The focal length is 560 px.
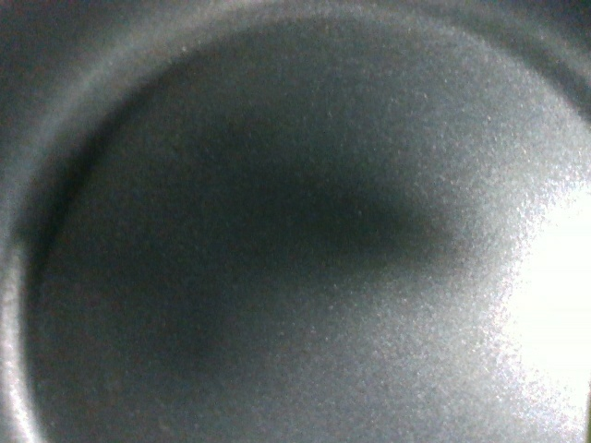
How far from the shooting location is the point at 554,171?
0.156 m

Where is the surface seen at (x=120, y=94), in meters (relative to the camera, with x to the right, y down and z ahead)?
(-0.049, -0.036, 0.158)

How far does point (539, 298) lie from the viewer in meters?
0.156

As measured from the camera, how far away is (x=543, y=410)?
15.6cm

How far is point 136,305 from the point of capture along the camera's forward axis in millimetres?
160

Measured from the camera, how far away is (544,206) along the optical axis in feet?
0.512

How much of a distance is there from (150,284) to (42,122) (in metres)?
0.054

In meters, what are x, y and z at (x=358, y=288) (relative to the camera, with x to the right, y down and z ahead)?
(0.018, 0.019, 0.159)

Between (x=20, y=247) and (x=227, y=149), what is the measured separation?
2.54 inches

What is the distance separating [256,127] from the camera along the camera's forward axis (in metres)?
0.159

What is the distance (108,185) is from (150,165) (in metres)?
0.013

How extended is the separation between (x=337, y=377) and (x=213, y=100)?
86 mm

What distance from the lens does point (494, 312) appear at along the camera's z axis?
0.515ft

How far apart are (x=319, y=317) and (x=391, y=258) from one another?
0.087ft

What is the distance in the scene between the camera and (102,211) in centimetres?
16.0

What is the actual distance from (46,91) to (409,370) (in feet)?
0.414

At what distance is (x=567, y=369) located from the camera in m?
0.156

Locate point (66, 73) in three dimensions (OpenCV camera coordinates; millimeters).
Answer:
(-63, -41, 154)
